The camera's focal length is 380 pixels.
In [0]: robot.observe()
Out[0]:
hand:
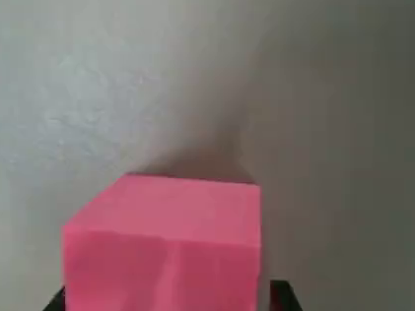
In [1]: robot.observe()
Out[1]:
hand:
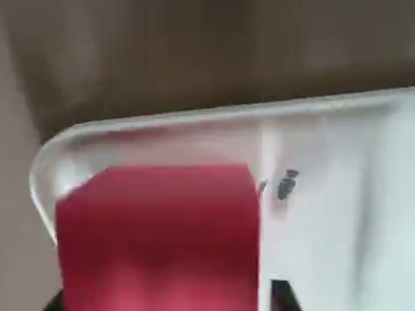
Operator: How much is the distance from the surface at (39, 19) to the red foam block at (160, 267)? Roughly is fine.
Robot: 0.10 meters
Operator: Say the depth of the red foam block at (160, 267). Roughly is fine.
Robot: 0.11 meters
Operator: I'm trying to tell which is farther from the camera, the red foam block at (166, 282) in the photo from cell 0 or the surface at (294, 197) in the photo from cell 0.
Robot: the surface at (294, 197) in the photo from cell 0
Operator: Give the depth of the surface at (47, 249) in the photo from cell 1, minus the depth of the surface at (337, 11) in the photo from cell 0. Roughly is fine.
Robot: 0.05 meters
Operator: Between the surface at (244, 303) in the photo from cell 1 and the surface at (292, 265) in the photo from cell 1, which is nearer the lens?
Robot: the surface at (244, 303) in the photo from cell 1
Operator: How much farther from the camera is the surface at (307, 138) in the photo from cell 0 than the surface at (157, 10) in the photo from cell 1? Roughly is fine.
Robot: 0.02 meters
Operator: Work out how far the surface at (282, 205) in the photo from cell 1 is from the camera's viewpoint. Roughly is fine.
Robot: 0.17 meters
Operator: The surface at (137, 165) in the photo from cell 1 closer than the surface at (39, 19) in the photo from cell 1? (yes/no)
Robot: no
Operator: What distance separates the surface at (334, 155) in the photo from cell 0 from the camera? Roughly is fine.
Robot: 0.16 meters
